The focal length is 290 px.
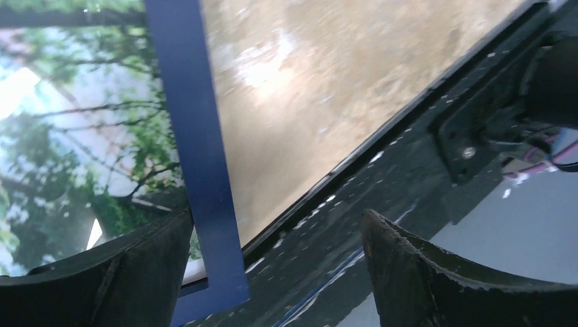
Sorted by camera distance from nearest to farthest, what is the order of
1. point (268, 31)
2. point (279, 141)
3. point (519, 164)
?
1. point (268, 31)
2. point (279, 141)
3. point (519, 164)

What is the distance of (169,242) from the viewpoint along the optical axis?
4.56 inches

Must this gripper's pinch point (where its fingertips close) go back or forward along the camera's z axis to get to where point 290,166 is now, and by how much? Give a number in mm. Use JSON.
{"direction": "forward", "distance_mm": 25}

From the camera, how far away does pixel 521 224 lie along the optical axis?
1.039 feet

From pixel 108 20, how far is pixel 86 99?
1.29 inches

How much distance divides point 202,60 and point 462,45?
0.168 metres

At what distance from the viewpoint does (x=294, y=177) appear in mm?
177

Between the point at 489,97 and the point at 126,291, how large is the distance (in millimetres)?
247

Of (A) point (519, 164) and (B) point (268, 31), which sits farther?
(A) point (519, 164)

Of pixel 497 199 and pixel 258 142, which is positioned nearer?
pixel 258 142

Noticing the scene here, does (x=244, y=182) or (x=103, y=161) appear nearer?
(x=103, y=161)

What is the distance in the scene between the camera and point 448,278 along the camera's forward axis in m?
0.068

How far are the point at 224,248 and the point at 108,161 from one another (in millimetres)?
73

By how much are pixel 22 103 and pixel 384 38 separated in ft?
0.567

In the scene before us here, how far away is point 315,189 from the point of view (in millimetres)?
191

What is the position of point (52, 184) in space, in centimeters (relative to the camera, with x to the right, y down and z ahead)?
(-10.5, 0.8, 12.6)

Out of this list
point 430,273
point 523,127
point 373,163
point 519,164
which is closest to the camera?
point 430,273

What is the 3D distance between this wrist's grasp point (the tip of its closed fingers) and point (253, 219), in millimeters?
34

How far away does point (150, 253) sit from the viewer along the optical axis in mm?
100

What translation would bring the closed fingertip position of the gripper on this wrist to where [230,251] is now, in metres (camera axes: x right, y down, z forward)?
(-0.028, 0.024, 0.017)

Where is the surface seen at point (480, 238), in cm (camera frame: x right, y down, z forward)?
(18.9, 7.3, 29.3)

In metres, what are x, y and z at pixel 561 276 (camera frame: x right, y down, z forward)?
(0.384, 0.159, 0.416)

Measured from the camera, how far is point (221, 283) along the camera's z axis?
17.0 centimetres

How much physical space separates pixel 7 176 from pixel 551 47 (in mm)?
327

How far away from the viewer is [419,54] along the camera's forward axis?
0.181 meters

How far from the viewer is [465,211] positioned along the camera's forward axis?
265 mm

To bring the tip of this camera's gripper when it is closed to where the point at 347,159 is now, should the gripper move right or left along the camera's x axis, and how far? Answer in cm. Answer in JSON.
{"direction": "right", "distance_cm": 4.3}
